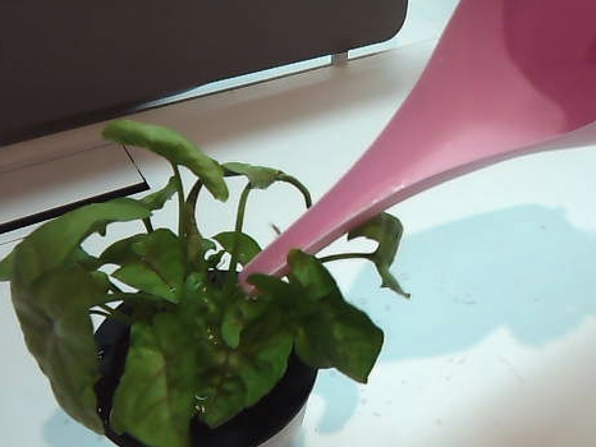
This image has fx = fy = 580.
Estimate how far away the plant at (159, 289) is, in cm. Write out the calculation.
True size ≈ 15.1 cm
Edge pixels: (26, 237), (369, 371)
Size in pixels = √((369 - 26)² + (371 - 237)²) = 368 px
Depth = focal length × true size / size in pixels = 580 × 15.1 / 368 = 23.8 cm
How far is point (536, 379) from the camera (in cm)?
51.2
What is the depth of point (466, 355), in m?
0.522
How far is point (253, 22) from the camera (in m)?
0.693
